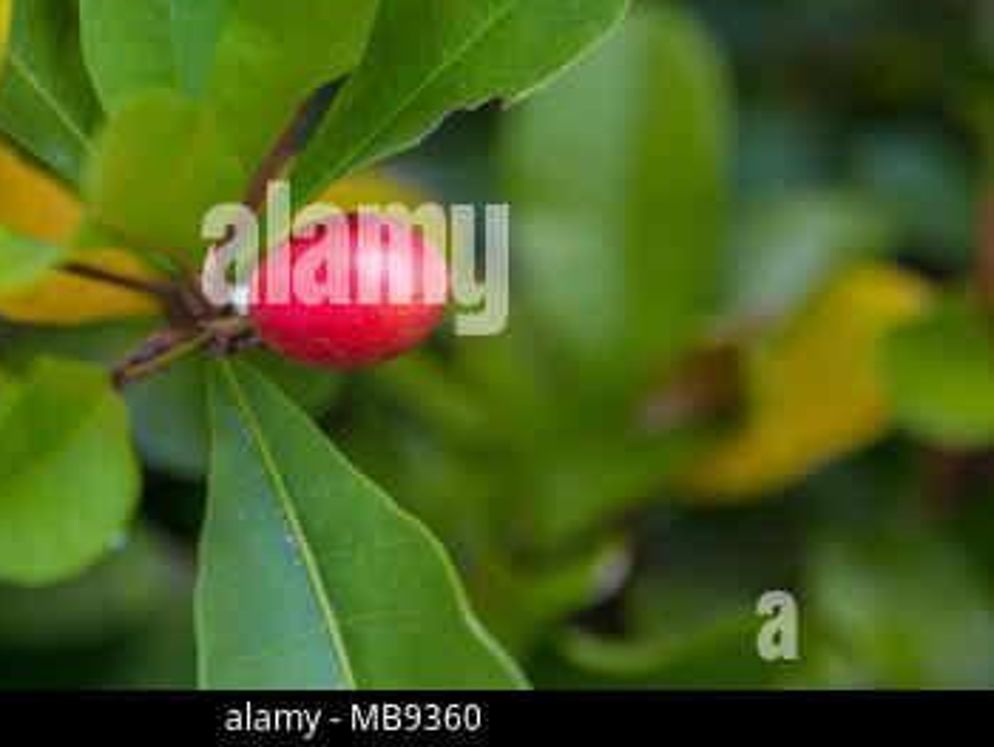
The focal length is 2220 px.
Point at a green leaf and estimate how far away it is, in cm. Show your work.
Location: (626, 191)
Edge pixels: (597, 379), (651, 1)
Span in the image = sqrt((651 - 597)^2 + (379 - 1)^2) = 382 px
Actual span ≈ 6.5 cm
Depth = focal length * actual span / span in the image = 2220 * 6.5 / 382 = 37.8 cm
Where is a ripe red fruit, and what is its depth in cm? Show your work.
Location: (347, 293)
Edge pixels: (251, 311), (447, 274)
Span in the image = sqrt((447 - 251)^2 + (311 - 274)^2) = 199 px
Actual span ≈ 2.0 cm
Depth = focal length * actual span / span in the image = 2220 * 2.0 / 199 = 22.3 cm
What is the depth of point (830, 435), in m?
0.36
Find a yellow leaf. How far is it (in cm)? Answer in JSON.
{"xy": [38, 217], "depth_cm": 27.1}
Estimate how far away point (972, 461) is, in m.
0.38
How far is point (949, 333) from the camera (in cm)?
34.6
